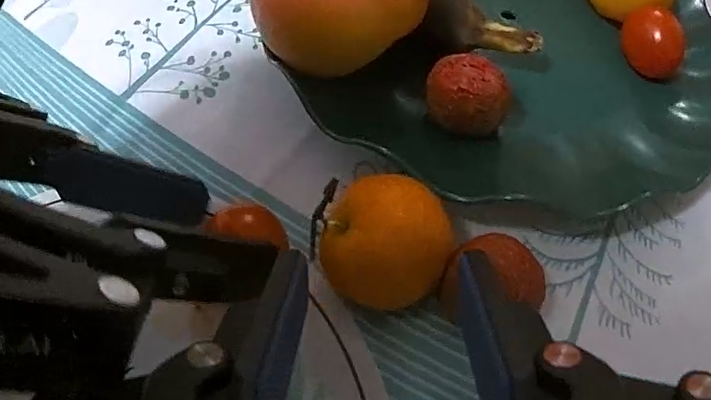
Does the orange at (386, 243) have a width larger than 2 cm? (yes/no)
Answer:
yes
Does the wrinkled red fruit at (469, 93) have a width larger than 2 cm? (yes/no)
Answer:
yes
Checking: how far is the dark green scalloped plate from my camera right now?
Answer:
18.6 cm
